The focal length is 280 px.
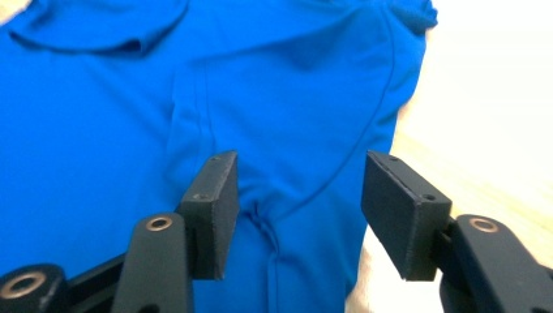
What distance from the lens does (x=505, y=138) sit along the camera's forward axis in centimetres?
14.4

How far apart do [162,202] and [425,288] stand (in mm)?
115

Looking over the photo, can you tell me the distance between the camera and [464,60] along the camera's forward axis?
0.18 meters

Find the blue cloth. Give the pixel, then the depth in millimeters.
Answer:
[98, 118], 162 millimeters

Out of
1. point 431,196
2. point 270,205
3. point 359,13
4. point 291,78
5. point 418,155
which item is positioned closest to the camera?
point 431,196

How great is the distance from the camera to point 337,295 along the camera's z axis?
0.350 feet

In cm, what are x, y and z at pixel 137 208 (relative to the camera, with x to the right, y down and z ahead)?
(-6.4, 2.4, 13.2)

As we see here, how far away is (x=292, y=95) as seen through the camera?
0.537ft

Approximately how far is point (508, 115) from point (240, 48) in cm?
16.2

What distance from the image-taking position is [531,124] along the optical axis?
0.15m

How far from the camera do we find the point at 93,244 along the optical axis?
0.12 metres

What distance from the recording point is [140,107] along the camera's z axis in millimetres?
165

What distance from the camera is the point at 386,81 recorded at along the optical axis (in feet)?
0.54

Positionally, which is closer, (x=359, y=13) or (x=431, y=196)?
(x=431, y=196)

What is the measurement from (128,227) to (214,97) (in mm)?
83

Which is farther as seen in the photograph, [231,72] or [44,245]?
[231,72]

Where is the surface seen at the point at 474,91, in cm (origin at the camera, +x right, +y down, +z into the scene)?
(11.4, -3.7, 16.2)

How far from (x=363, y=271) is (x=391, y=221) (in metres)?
0.04
